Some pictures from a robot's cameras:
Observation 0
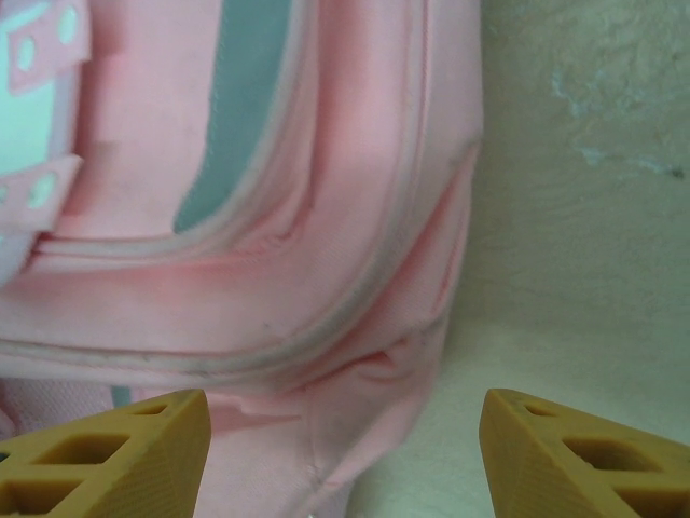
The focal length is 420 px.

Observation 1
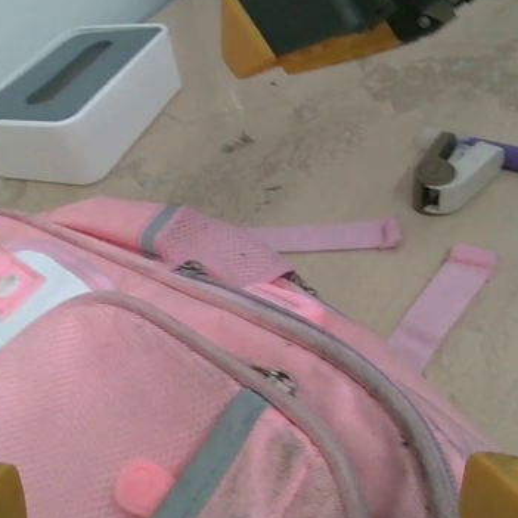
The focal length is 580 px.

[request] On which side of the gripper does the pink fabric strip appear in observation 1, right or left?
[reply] right
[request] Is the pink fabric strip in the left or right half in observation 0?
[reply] left
